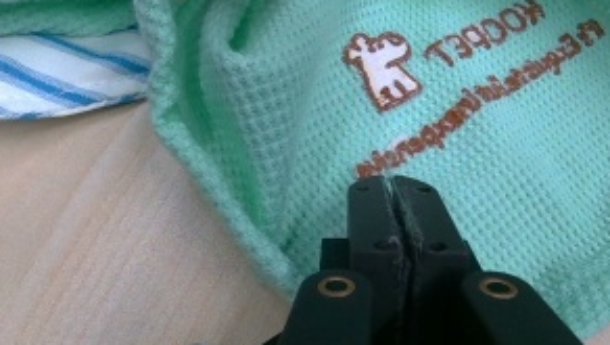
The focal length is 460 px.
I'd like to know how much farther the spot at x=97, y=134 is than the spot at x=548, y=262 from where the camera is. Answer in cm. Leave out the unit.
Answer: 2.7
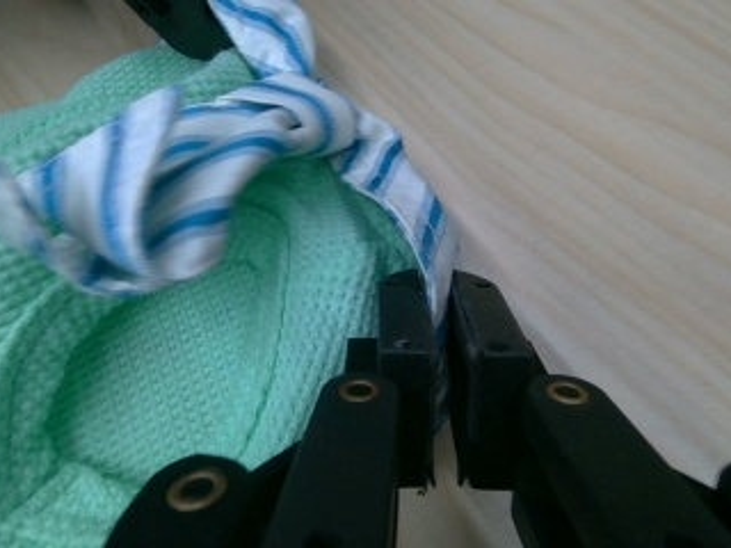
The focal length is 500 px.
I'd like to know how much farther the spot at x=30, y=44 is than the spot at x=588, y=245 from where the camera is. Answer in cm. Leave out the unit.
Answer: 4.8
